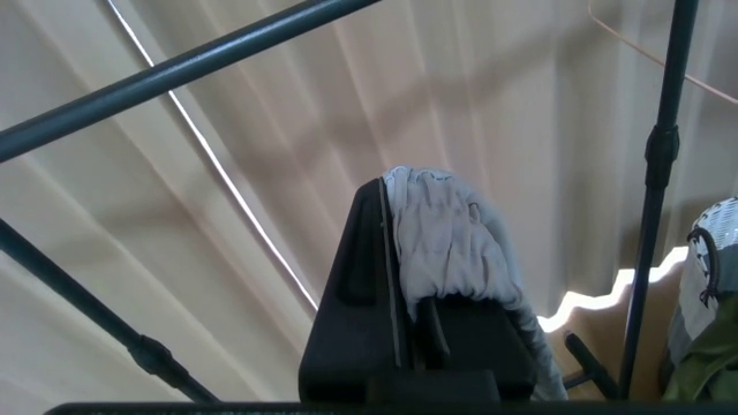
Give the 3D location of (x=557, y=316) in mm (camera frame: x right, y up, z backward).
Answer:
(569, -321, -1110)

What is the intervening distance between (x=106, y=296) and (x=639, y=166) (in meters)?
1.182

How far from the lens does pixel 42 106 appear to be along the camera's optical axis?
52.6cm

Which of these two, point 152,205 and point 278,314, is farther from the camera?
point 278,314

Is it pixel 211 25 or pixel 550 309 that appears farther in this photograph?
pixel 550 309

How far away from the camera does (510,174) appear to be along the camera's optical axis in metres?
0.790

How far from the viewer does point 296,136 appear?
2.111ft

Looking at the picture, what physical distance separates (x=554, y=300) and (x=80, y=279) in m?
1.142

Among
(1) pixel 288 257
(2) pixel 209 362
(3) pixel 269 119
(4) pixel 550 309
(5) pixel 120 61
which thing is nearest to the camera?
(5) pixel 120 61

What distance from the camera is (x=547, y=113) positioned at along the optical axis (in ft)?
2.319

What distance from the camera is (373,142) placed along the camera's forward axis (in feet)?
2.254

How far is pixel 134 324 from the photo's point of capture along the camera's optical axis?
0.783 meters

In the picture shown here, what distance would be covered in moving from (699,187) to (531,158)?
1.844 feet

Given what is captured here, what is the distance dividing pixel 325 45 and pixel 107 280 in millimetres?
595

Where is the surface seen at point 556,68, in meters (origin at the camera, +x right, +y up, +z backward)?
(0.337, 0.250, -0.661)

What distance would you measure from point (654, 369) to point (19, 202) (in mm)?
1394

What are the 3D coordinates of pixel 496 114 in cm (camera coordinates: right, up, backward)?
(24.5, 17.8, -70.6)

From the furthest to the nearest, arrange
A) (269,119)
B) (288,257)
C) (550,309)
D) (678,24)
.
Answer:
(550,309), (288,257), (269,119), (678,24)

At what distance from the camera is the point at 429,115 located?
25.86 inches

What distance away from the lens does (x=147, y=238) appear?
0.664m

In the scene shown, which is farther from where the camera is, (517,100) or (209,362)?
(209,362)

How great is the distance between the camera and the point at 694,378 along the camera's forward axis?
1.862ft

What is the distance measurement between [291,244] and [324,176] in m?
0.157
